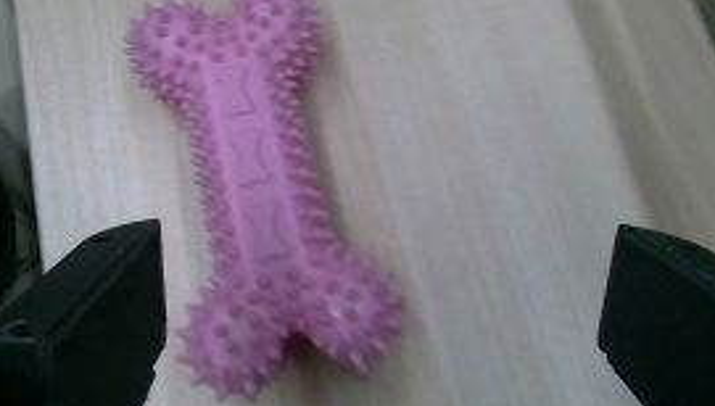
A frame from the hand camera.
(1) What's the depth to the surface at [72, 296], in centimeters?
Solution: Maybe 6.9 centimeters.
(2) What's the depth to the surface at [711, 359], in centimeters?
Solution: Maybe 7.5 centimeters.
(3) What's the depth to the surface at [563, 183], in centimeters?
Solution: Maybe 18.4 centimeters.
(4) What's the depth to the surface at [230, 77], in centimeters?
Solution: Maybe 15.8 centimeters.
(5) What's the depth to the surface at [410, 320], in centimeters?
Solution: Maybe 16.9 centimeters.
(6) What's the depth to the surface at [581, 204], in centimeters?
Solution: Maybe 18.2 centimeters.
